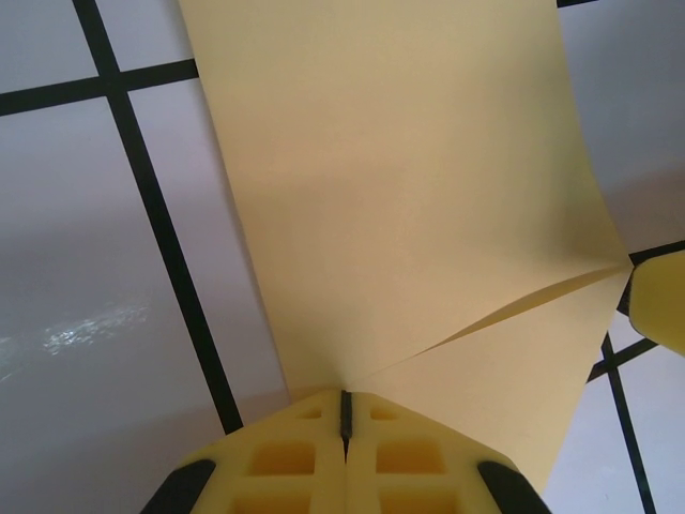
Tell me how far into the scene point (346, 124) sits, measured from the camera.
~9.6 cm
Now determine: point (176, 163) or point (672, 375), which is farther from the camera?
point (672, 375)
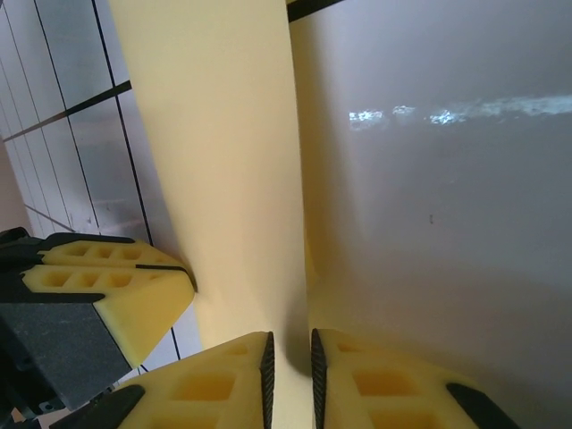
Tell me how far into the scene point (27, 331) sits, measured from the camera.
~12.7 cm
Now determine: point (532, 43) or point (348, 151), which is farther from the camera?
point (348, 151)
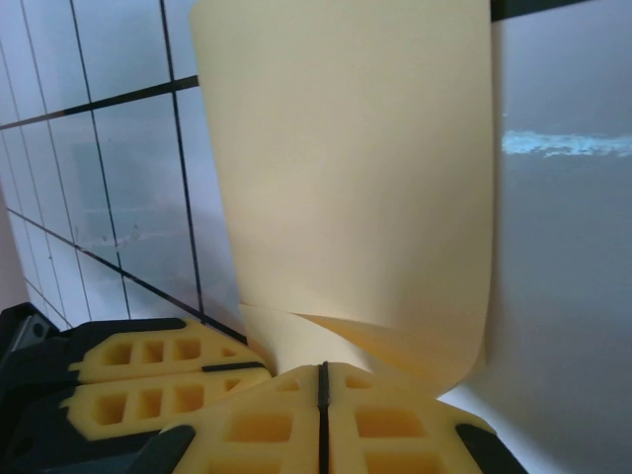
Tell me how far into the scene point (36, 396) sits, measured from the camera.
~12.6 cm
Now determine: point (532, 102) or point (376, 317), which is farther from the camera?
point (376, 317)
